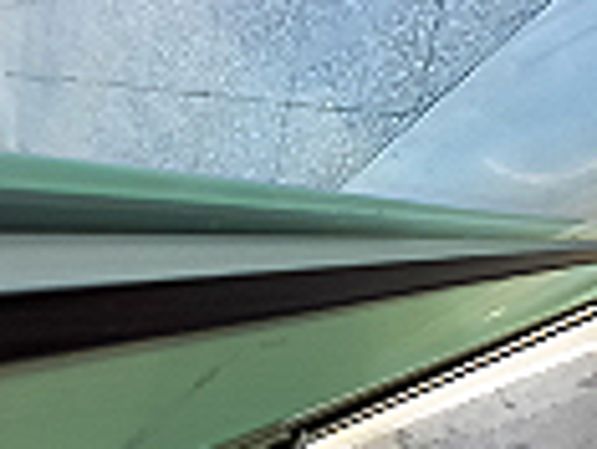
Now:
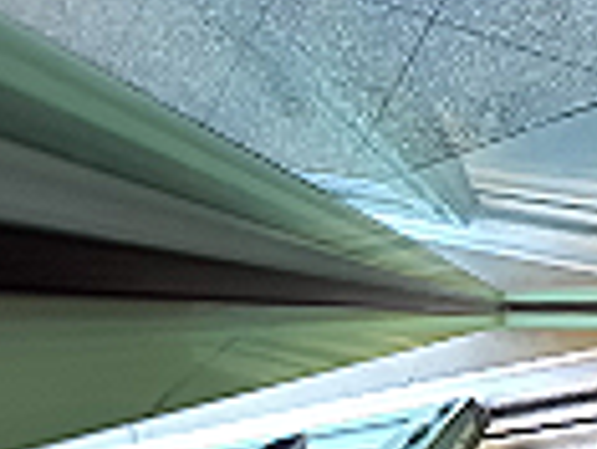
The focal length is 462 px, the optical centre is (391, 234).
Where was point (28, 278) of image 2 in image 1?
on the gripper
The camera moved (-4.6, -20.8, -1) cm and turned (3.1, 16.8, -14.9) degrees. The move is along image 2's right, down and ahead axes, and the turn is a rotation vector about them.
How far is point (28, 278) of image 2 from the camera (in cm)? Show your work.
Match in image 1: it moves with the camera, so can't triangulate
Depth by eye ≈ 10.9 cm
